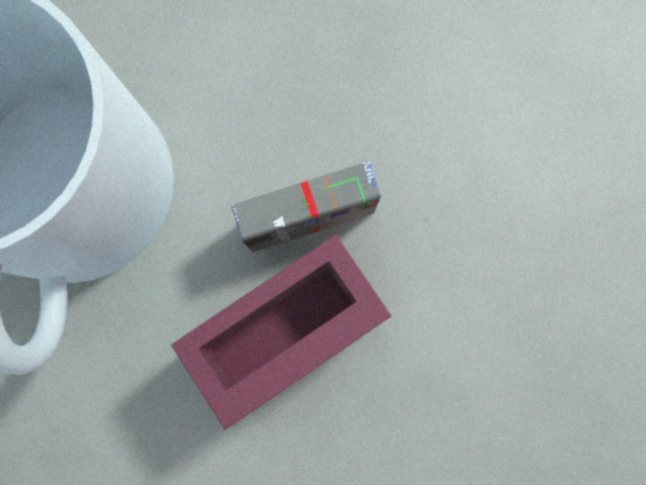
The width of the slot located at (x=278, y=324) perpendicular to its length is 2 centimetres.
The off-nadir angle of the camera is 8 degrees.
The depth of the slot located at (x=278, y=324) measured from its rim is 3 centimetres.
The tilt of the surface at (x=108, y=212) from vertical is 0 degrees.
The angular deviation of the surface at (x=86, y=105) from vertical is 90 degrees.
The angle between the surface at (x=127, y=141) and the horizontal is 90 degrees.
